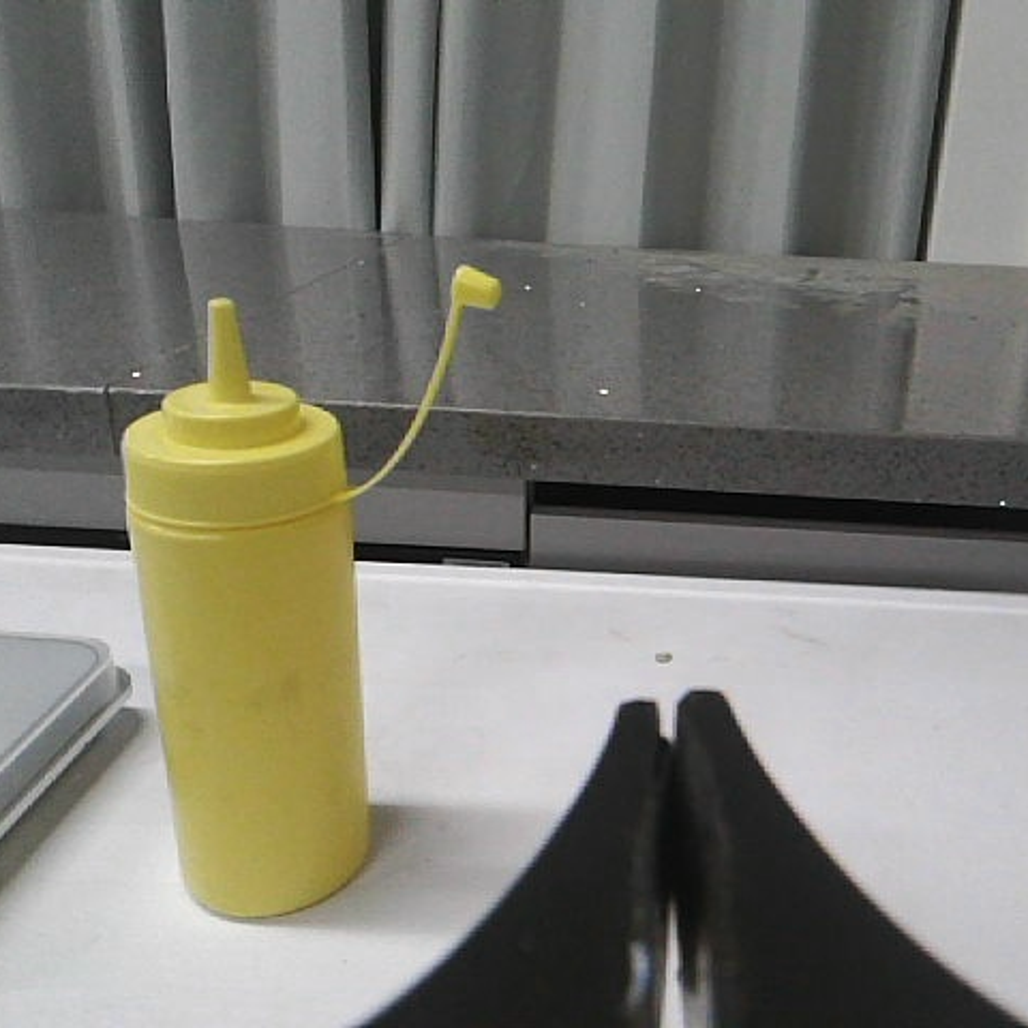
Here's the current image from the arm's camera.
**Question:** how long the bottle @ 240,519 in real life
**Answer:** 0.198 meters

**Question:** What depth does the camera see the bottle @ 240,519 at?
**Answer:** 0.299 meters

